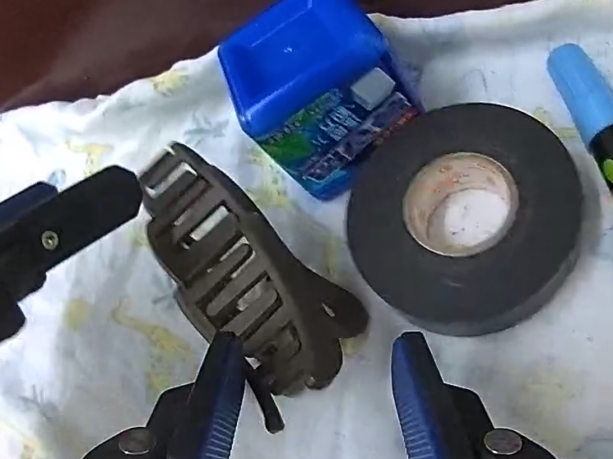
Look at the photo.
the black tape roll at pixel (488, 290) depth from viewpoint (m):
0.133
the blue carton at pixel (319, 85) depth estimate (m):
0.150
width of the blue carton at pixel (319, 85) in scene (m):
0.051
